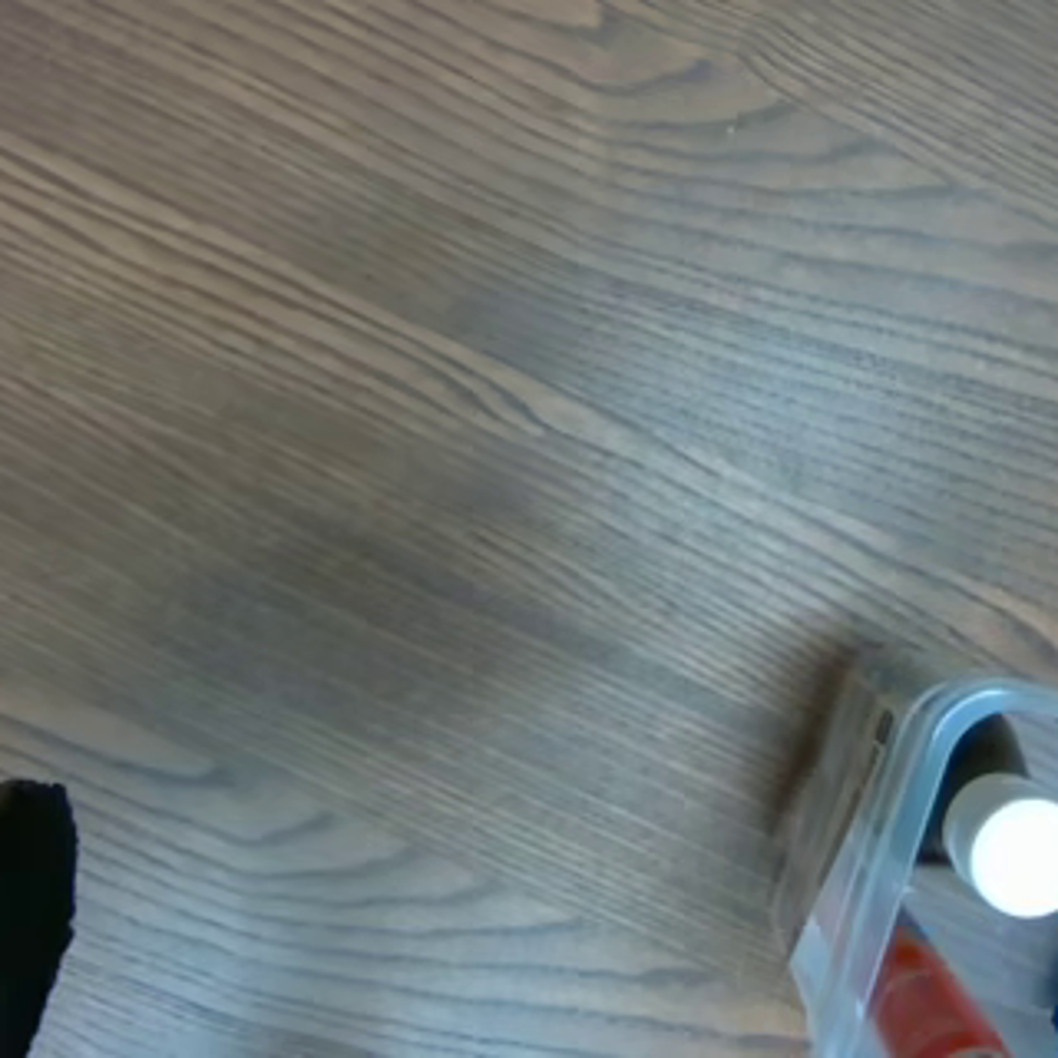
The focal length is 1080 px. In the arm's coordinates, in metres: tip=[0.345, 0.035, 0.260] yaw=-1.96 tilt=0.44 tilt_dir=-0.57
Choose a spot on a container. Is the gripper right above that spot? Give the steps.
Container: at (838, 874)
Spot straight below the gripper: (516, 545)
Gap right in the image ≈ 0.088 m
Gap up in the image ≈ -0.085 m
Image right, in the arm's axes = (cos(yaw), sin(yaw)) = (cos(-1.96), sin(-1.96)) = (-0.379, -0.925)
Image up, in the arm's axes = (-sin(yaw), cos(yaw)) = (0.925, -0.379)
Move = gap right · image right + gap up · image up = 0.088 · (-0.379, -0.925) + (-0.085) · (0.925, -0.379) = (-0.112, -0.049) m
New position = tip + move = (0.345, 0.035) + (-0.112, -0.049) = (0.233, -0.014) m
Distance to move = √((-0.112)² + (-0.049)²) = 0.122 m
Lined up (within 0.02 m)? 0.122 ≥ 0.02, so no
